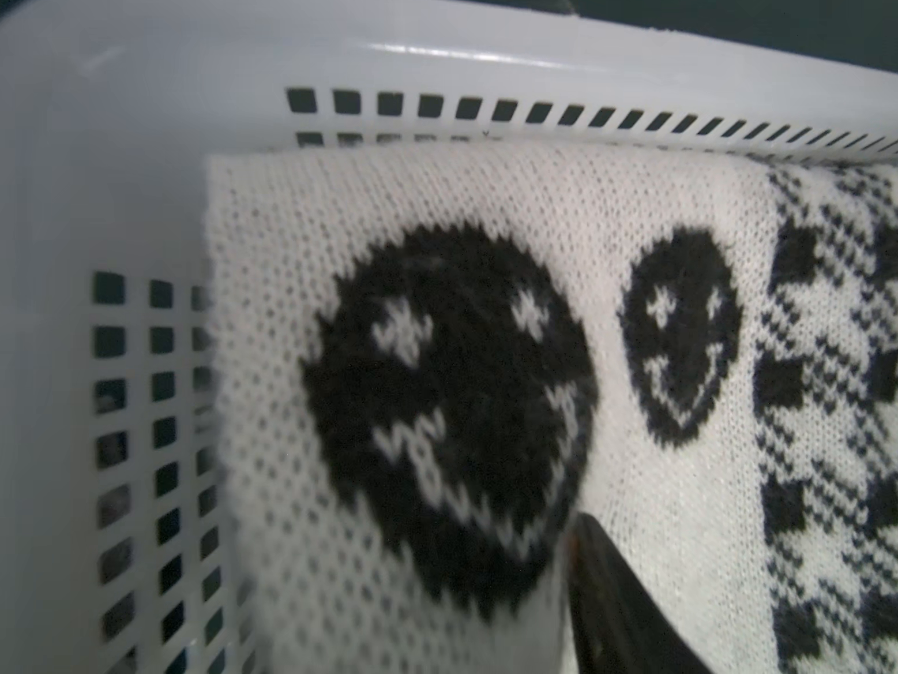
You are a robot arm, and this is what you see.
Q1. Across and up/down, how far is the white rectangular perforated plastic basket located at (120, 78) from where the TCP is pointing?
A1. 7.2 cm left / 9.3 cm up

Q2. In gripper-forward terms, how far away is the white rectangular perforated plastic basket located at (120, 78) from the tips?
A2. 2.4 cm

